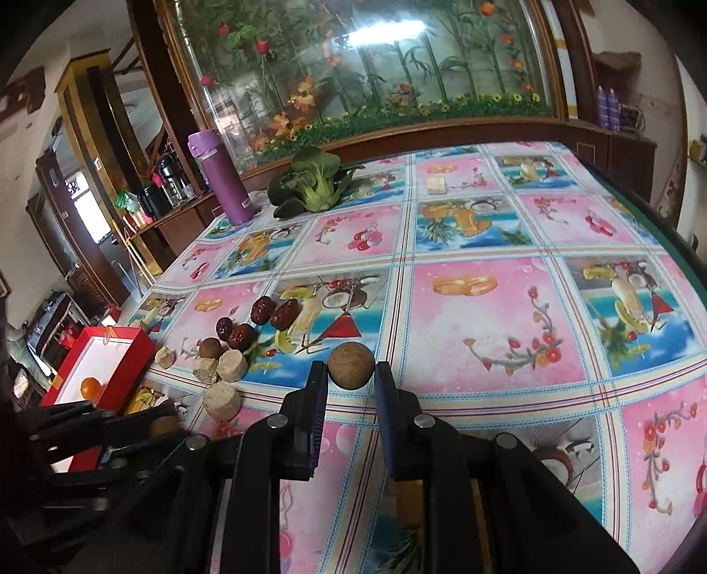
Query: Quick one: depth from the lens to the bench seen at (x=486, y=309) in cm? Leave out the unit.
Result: 18.4
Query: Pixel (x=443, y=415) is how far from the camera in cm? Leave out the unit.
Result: 13.8
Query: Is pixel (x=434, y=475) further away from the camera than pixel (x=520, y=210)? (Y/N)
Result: N
